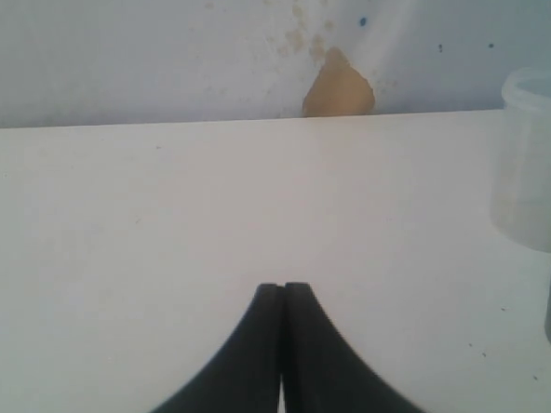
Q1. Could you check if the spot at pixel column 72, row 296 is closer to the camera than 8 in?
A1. no

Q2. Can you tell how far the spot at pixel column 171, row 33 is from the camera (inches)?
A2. 26.0 in

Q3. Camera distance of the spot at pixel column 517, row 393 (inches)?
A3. 11.3 in

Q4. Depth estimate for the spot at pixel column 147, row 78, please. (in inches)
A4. 27.6 in

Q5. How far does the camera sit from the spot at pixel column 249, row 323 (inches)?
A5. 3.7 in

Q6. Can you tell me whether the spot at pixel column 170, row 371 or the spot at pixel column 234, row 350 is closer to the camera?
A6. the spot at pixel column 234, row 350

